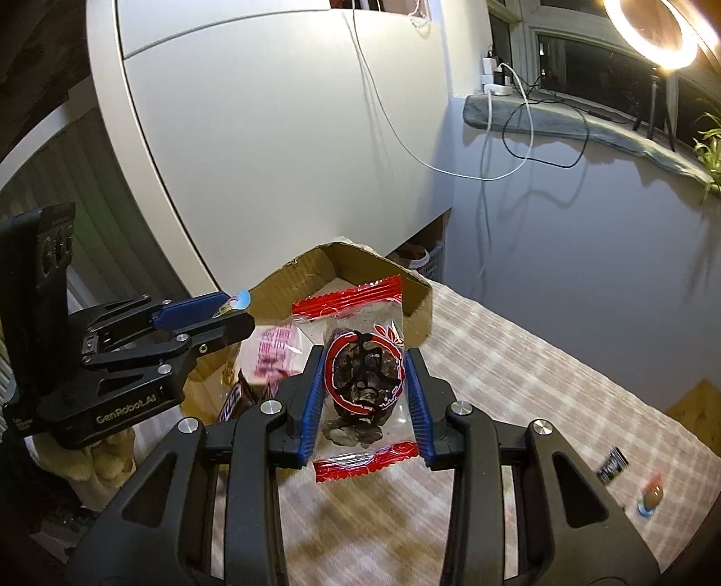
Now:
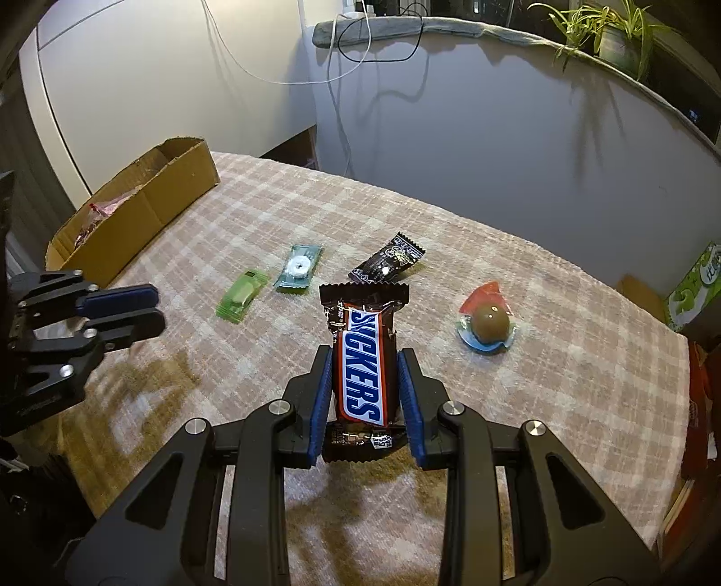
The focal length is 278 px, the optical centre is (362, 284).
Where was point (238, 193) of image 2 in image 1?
[468, 360]
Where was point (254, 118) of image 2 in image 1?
[402, 201]
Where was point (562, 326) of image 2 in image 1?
out of view
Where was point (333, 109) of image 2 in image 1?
[474, 196]
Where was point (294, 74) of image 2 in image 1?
[439, 150]
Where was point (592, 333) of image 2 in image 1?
out of view
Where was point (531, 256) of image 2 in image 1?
[676, 435]
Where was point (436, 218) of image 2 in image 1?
[635, 410]
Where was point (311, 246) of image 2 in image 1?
hidden
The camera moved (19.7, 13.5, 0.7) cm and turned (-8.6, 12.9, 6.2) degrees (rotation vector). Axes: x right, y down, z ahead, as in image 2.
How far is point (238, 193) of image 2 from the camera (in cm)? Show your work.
Same point in image 1: (468, 360)
Lens distortion: too large to triangulate
Depth by eye: about 28.9 cm
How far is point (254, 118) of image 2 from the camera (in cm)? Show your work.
Same point in image 1: (402, 201)
Lens distortion: too large to triangulate
Depth by eye: about 55.6 cm
